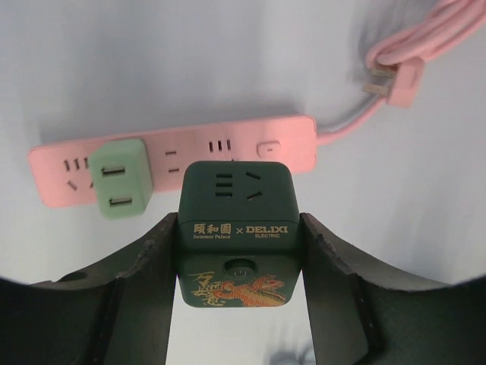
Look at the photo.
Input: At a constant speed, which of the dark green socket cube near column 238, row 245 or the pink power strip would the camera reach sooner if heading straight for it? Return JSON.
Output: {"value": "the dark green socket cube"}
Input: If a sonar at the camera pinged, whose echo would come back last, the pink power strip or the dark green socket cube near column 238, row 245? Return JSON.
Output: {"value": "the pink power strip"}
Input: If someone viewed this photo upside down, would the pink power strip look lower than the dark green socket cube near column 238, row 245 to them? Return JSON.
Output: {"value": "yes"}
